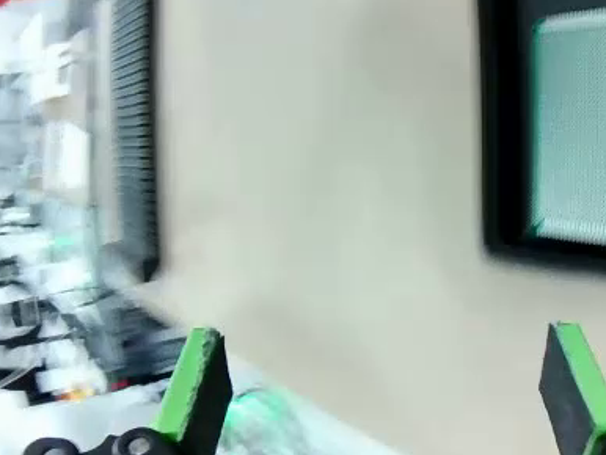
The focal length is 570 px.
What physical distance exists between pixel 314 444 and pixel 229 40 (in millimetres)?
594

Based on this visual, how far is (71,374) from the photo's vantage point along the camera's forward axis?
7.296ft

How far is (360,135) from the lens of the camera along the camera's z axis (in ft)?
1.41

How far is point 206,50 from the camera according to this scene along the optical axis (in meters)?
0.63

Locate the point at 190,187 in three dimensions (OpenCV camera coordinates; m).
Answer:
(-0.143, -0.049, 0.704)

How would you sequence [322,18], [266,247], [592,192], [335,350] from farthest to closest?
[266,247]
[335,350]
[322,18]
[592,192]

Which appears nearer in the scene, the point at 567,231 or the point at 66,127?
the point at 567,231

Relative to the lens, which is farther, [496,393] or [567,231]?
[496,393]

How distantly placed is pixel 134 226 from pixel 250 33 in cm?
40.2

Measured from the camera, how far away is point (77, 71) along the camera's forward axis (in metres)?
1.79

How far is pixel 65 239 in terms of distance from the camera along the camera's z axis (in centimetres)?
219.5

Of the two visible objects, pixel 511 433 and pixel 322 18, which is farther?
pixel 322 18

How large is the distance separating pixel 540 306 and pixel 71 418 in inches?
31.60

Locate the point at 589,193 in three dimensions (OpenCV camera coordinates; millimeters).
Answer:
(151, -16, 271)

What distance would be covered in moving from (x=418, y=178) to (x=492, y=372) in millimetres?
143

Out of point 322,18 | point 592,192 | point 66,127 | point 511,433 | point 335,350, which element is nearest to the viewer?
point 592,192

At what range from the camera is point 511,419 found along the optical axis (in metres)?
0.34

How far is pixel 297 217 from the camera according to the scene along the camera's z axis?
51.5cm

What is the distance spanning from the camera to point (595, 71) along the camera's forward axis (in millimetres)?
256

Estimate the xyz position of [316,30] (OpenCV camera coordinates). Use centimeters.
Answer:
(0.9, -16.7, 45.9)

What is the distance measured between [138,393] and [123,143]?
436mm

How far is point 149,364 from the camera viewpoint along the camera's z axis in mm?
2195

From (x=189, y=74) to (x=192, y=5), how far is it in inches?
3.43
